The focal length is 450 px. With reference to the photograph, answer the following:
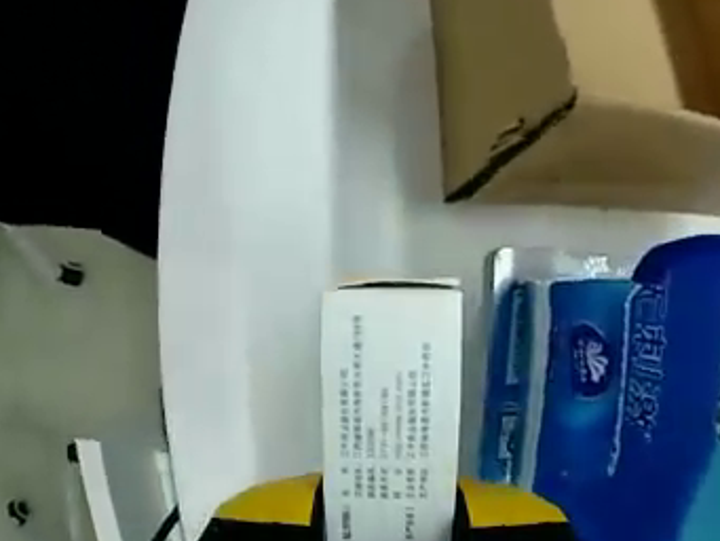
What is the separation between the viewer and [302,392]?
0.486 ft

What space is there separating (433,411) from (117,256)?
983 millimetres

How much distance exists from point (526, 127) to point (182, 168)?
118mm

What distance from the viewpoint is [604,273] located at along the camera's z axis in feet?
0.507

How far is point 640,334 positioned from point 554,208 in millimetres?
86

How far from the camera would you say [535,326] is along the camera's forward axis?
13.1cm

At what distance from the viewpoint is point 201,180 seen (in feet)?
0.489

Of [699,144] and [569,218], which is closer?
[699,144]

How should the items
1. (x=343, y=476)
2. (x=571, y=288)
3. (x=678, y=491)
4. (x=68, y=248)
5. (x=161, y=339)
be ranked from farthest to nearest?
1. (x=68, y=248)
2. (x=161, y=339)
3. (x=571, y=288)
4. (x=343, y=476)
5. (x=678, y=491)

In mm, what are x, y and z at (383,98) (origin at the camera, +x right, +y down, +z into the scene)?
(8, -63, 154)

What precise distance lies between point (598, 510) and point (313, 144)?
0.464ft

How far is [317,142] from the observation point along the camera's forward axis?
5.98 inches

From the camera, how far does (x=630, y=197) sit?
13.3cm

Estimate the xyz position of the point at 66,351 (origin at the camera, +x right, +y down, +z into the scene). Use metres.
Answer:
(-0.692, 0.186, 0.871)

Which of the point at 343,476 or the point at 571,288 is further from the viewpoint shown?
the point at 571,288

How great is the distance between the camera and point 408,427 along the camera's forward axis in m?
0.087

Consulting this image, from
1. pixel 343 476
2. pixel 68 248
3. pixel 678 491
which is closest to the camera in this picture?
pixel 678 491

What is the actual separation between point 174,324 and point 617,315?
0.137 meters

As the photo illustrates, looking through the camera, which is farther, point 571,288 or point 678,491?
point 571,288

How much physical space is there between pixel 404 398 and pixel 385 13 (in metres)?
0.145

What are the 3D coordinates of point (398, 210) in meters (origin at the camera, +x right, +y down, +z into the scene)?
(0.013, -0.021, 0.153)

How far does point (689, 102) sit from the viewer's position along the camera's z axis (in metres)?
0.158

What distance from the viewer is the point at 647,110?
6.3 centimetres
